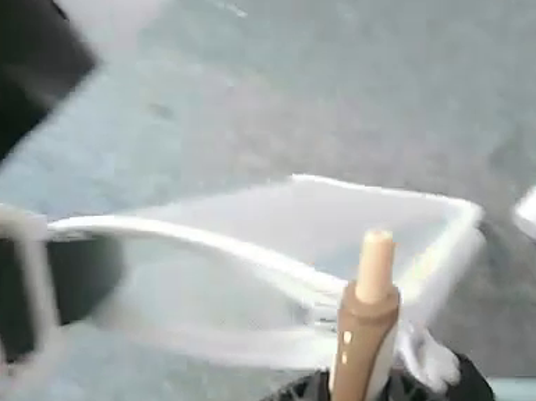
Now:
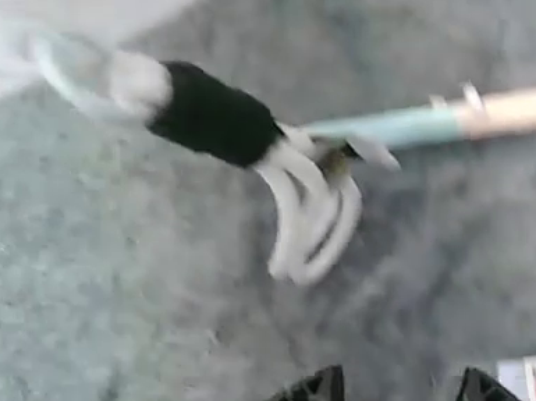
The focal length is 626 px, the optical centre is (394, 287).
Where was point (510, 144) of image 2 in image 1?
out of view
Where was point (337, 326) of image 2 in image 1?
out of view
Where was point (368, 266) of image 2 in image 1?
out of view
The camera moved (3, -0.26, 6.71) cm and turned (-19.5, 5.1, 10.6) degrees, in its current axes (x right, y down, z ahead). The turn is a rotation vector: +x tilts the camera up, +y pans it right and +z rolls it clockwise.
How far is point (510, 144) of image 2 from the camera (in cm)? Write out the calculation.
In image 1: out of view, so can't triangulate
Depth by eye ≈ 22.5 cm
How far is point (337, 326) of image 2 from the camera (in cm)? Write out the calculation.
In image 1: out of view, so can't triangulate
Depth by eye ≈ 23.3 cm
